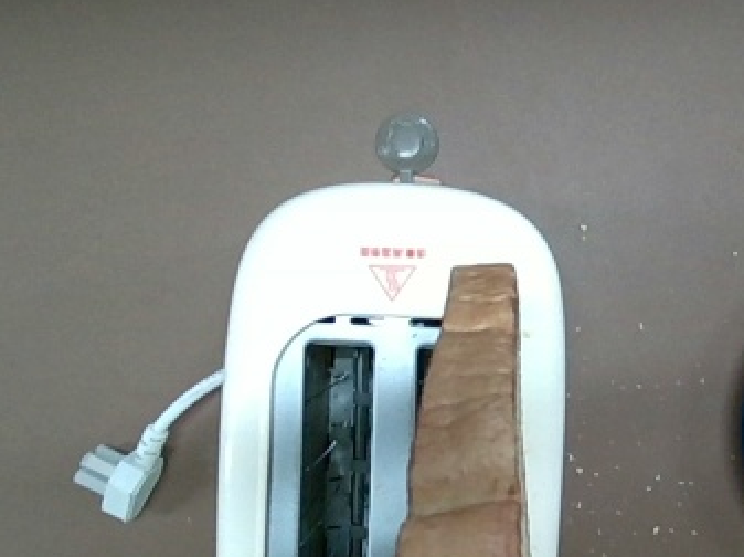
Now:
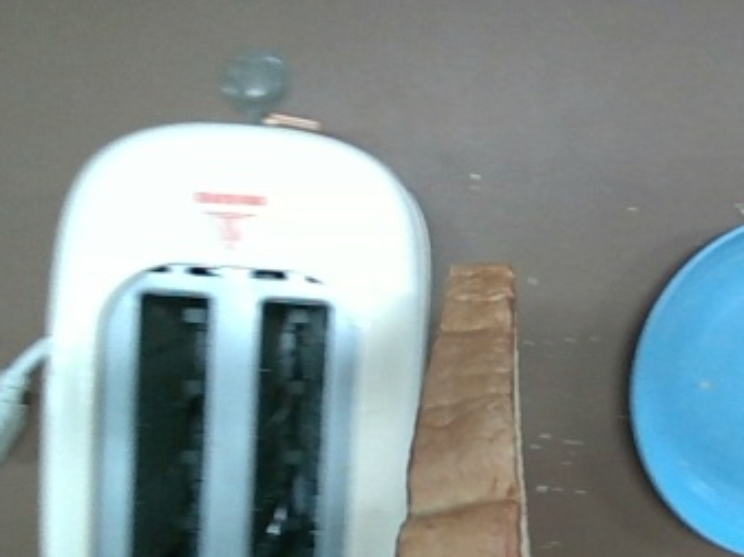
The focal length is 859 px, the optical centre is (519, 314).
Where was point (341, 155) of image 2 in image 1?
[493, 209]
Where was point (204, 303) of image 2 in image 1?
[361, 352]
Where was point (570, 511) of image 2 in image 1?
[684, 552]
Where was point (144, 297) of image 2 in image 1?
[307, 347]
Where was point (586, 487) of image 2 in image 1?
[699, 528]
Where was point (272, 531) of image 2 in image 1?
out of view
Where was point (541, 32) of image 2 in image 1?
[642, 88]
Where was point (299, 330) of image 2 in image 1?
hidden
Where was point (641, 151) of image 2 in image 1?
[741, 197]
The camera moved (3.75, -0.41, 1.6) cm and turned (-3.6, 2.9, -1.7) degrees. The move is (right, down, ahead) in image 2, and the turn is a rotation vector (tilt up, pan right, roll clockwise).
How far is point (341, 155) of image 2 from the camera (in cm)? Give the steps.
In image 1: (493, 209)
Lens distortion: small
With the camera's turn undone = (493, 209) rotated by (3.6, -2.9, 1.7) degrees = (453, 152)
Parallax in x = 453 − 341 = 112 px
Pixels from centre = 453 − 519 = -66 px
Depth = (focal length × move right − pixels from centre × move ahead) / parallax = (859 × 3.75 − (-66) × 1.6) / 112 = (3221.25 − (-105.6)) / 112 = 3326.85 / 112 = 29.7 cm
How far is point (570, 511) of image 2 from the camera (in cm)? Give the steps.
In image 1: (684, 552)
Lens distortion: small
With the camera's turn undone = (684, 552) rotated by (3.6, -2.9, 1.7) degrees = (631, 497)
Parallax in x = 631 − 570 = 61 px
Pixels from centre = 631 − 519 = 112 px
Depth = (focal length × move right − pixels from centre × move ahead) / parallax = (859 × 3.75 − 112 × 1.6) / 61 = (3221.25 − 179.2) / 61 = 3042.05 / 61 = 49.9 cm
